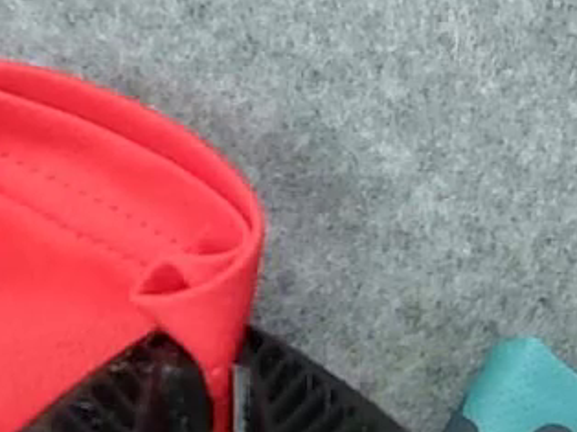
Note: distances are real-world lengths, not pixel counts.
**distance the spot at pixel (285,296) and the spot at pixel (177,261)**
1.1 inches.

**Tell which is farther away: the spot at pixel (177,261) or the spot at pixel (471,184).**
The spot at pixel (471,184).

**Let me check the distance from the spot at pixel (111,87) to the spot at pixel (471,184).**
2.7 inches.

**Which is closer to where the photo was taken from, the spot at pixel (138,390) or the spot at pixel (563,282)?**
The spot at pixel (138,390).

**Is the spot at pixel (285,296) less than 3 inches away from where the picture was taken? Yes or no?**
No.

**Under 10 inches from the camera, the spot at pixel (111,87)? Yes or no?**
Yes.

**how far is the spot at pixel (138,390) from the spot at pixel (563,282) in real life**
3.5 inches.

